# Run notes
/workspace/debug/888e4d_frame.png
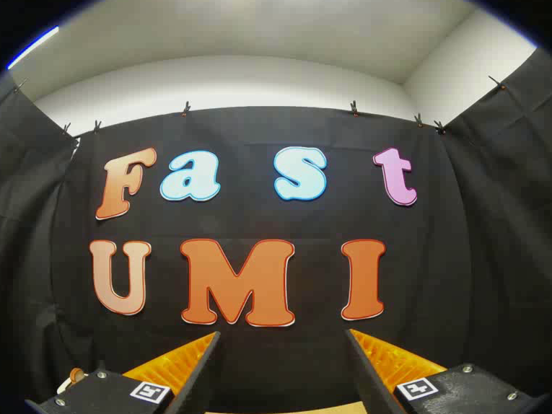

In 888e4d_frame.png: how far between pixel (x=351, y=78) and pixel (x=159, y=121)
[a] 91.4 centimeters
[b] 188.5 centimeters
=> b
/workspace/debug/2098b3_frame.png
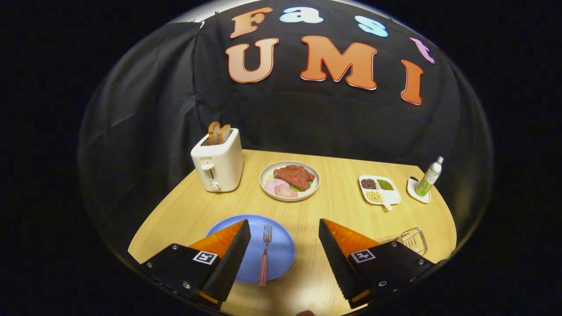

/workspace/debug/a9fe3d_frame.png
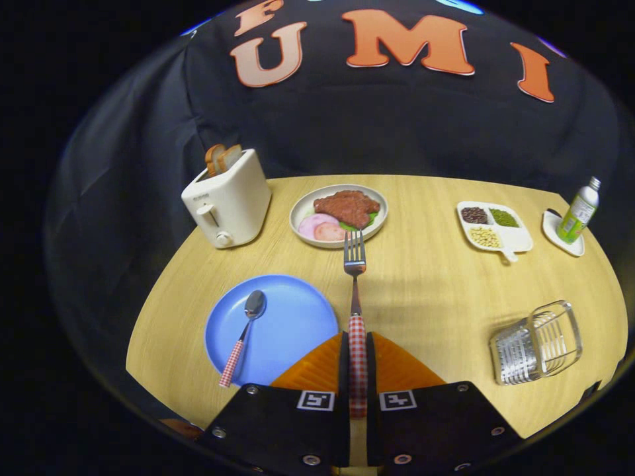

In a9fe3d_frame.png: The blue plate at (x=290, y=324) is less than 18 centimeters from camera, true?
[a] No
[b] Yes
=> a
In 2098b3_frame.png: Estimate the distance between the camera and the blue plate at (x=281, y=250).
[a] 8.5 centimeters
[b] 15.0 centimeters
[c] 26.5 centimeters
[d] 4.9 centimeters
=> c
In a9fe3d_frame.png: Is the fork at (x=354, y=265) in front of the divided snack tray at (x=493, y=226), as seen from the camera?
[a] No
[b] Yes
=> b
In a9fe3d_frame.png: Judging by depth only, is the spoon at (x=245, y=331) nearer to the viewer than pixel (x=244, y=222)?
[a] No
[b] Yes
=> b
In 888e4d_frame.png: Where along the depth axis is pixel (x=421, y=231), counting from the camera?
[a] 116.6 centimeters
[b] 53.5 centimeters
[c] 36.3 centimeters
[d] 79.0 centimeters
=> d
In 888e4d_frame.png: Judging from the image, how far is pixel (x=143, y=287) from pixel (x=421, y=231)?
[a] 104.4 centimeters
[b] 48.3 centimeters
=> a
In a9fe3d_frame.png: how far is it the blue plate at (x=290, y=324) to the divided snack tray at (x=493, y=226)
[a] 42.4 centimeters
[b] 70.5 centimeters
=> a
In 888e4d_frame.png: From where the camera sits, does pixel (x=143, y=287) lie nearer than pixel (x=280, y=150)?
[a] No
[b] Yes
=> b
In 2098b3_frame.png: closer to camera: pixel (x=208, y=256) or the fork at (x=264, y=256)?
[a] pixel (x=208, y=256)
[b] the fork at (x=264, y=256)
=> a
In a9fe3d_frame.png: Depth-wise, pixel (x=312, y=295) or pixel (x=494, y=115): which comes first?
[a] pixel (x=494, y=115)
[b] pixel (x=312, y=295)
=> b
